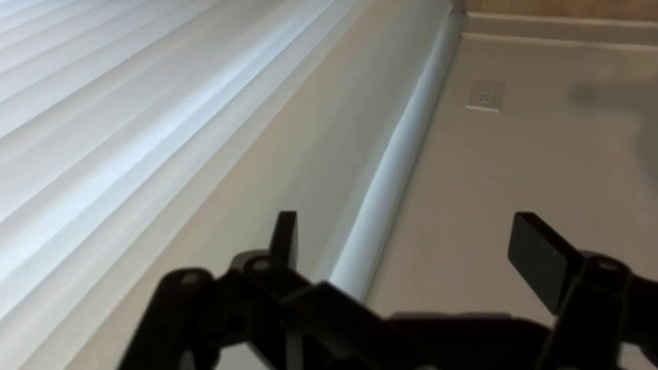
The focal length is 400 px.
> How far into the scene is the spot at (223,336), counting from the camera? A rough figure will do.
around 11cm
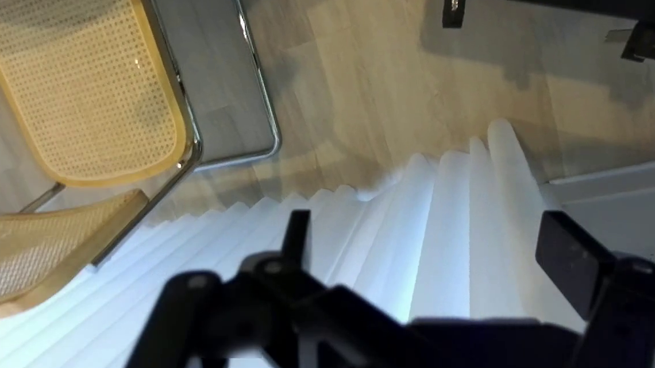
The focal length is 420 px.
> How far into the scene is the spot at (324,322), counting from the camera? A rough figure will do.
around 9cm
